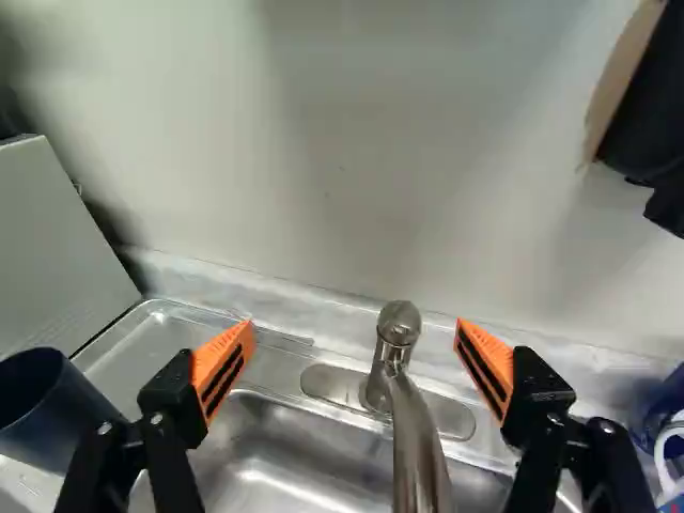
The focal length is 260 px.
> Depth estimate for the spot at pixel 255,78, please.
10.7 in.
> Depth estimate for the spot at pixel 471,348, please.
6.0 in.
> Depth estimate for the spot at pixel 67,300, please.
14.5 in.
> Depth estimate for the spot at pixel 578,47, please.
7.6 in.
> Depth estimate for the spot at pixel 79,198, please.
14.1 in.
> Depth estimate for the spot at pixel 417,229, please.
12.8 in.
